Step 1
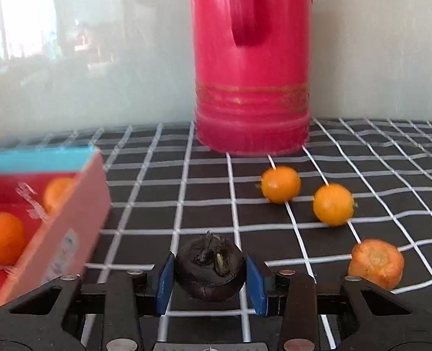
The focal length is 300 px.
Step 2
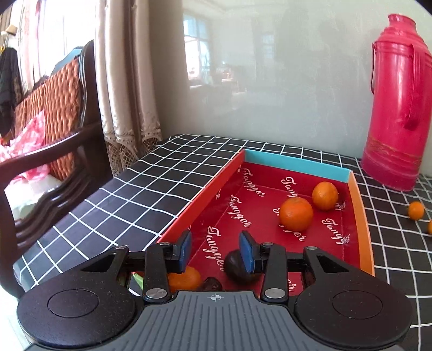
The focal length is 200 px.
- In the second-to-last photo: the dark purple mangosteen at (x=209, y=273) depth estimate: 5 inches
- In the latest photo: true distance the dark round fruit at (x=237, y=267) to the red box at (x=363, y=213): 5 inches
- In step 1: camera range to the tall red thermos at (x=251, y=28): 10 inches
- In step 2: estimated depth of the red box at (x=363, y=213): 6 inches
